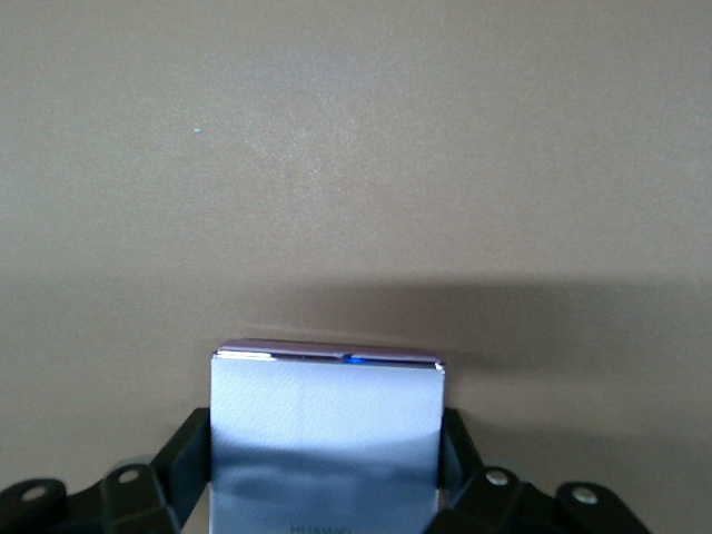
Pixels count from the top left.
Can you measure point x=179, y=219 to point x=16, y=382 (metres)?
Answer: Roughly 0.089 m
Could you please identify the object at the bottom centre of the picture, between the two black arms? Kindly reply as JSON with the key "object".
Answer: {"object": "Huawei-branded device that looks like a folding phone"}
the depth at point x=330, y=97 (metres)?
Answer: Roughly 0.143 m
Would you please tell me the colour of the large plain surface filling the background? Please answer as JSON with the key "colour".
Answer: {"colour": "beige"}
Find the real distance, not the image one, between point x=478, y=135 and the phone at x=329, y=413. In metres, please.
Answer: Roughly 0.100 m
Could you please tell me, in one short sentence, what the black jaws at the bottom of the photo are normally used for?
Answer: They are normally used for gripping and holding objects.
